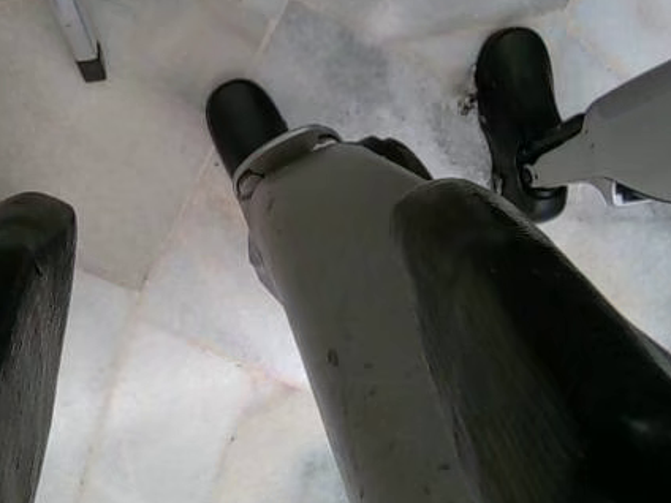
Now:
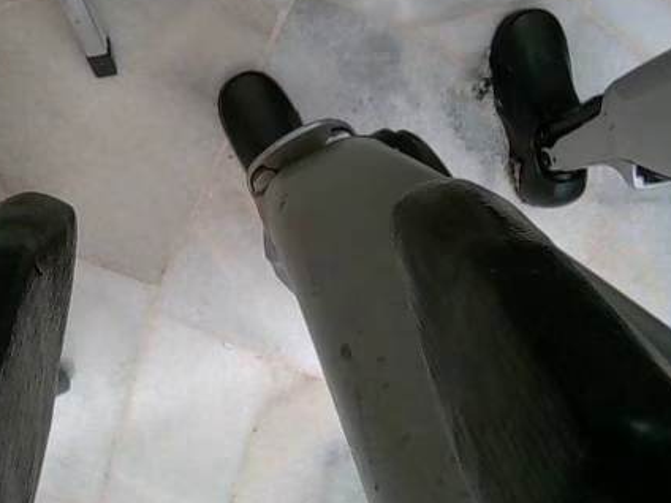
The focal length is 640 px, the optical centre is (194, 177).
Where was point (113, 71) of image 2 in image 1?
[102, 76]
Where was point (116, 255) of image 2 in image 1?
[98, 259]
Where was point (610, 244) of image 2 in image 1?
[587, 261]
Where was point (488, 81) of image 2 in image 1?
[472, 97]
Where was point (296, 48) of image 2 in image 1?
[285, 58]
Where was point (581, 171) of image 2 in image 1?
[562, 188]
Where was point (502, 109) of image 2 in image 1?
[486, 126]
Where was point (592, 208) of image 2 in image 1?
[572, 225]
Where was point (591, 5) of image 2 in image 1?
[574, 26]
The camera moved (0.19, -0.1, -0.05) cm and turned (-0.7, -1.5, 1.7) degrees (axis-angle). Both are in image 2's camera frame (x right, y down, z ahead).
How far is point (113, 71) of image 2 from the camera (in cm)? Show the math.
In image 1: (102, 76)
Lens distortion: small
With the camera's turn undone = (102, 76) rotated by (0.7, 1.5, -1.7) degrees = (116, 71)
Disparity in x = 116 - 113 = 3 px, too small to triangulate
Estimated depth ≈ 60.9 cm
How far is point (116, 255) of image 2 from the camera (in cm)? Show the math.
In image 1: (98, 259)
Lens distortion: small
With the camera's turn undone = (98, 259) rotated by (0.7, 1.5, -1.7) degrees = (118, 253)
Disparity in x = 118 - 116 = 2 px, too small to triangulate
Estimated depth ≈ 64.8 cm
